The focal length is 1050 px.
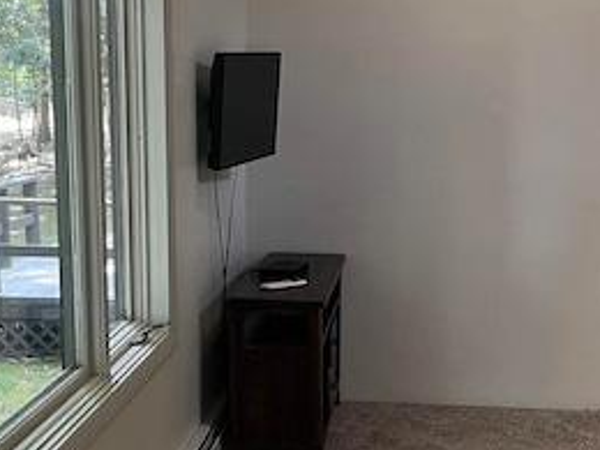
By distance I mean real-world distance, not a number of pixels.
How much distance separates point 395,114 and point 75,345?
232 centimetres

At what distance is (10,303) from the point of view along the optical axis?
2392 mm

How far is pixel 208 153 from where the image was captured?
3738 millimetres

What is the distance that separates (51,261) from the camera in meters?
2.64

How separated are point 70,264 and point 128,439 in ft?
1.80

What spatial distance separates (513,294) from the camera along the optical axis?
4.68m

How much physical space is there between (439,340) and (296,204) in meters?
0.89

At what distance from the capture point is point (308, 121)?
185 inches

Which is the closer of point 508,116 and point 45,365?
point 45,365

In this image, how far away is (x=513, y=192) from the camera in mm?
4621

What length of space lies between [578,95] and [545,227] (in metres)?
0.57

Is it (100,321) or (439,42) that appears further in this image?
(439,42)

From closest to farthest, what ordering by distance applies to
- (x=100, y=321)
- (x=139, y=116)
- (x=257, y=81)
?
(x=100, y=321) → (x=139, y=116) → (x=257, y=81)

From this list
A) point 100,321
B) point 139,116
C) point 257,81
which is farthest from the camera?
point 257,81

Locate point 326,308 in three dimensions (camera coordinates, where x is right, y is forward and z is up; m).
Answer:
(0.10, 4.03, -0.32)

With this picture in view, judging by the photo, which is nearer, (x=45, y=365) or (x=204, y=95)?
(x=45, y=365)

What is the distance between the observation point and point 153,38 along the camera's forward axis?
3.26 meters

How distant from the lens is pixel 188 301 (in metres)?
3.65

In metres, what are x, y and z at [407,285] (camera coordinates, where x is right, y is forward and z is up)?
(0.48, 4.74, -0.27)

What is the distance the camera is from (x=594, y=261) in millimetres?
4619

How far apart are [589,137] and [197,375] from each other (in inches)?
78.7

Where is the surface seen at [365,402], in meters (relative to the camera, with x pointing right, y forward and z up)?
(0.30, 4.80, -0.82)

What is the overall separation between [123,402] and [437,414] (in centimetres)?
216
